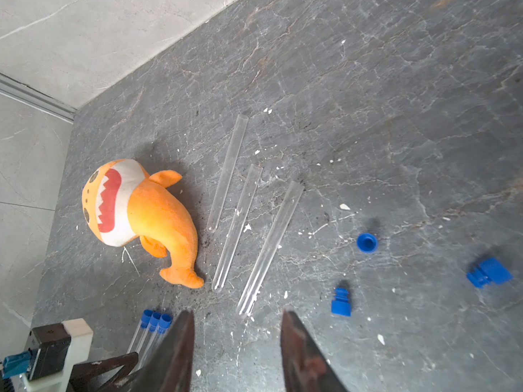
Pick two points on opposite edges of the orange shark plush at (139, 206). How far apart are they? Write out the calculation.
Actual size ≈ 17.9 cm
Endpoints: (90, 177), (197, 242)
Size in the image = √((197 - 90)² + (242 - 177)²) = 125 px
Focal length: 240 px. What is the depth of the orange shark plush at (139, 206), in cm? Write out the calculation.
Depth = focal length · actual size / size in the image = 240 · 17.9 / 125 = 34.4 cm
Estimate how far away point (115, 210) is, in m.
0.319
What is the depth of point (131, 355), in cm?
31.3
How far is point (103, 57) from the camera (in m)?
0.556
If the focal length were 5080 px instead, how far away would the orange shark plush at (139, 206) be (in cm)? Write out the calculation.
Depth = focal length · actual size / size in the image = 5080 · 17.9 / 125 = 727.5 cm
